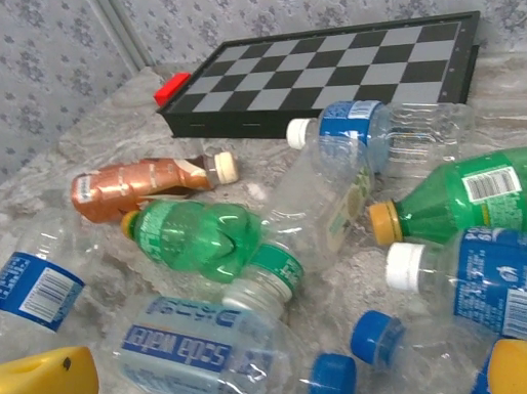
[request] Which direction, left or right, would the green bottle seen at <200, 234> need to go to end up on the other side of the blue-labelled bottle seen at <502, 289> as seen by the camera?
[A] right
[B] left
[reply] A
[request] With only the camera's flash lighting them and equally reflective surfaces, which should I tell someone will look brighter, the blue-labelled bottle seen at <502, 289> or the green bottle seen at <200, 234>?
[A] the blue-labelled bottle
[B] the green bottle
[reply] A
[request] For a person standing opposite the camera and facing it, which side of the brown bottle seen at <133, 182> is the blue-labelled bottle seen at <502, 289> on from their point of view, left or right?
[A] right
[B] left
[reply] B
[request] Which fits the blank to make this true, farther from or closer to: 'the blue-labelled bottle seen at <502, 289> is ___ the camera than the brown bottle seen at <133, 182>'?
[A] farther from
[B] closer to
[reply] B
[request] If fog creeps into the image from the bottom edge, which of the brown bottle seen at <133, 182> or the blue-labelled bottle seen at <502, 289> is swallowed first?
[A] the blue-labelled bottle
[B] the brown bottle
[reply] A
[request] Is the statement 'the green bottle seen at <200, 234> is to the left of the gripper, as the camera sees it' true or false?
[A] true
[B] false
[reply] A
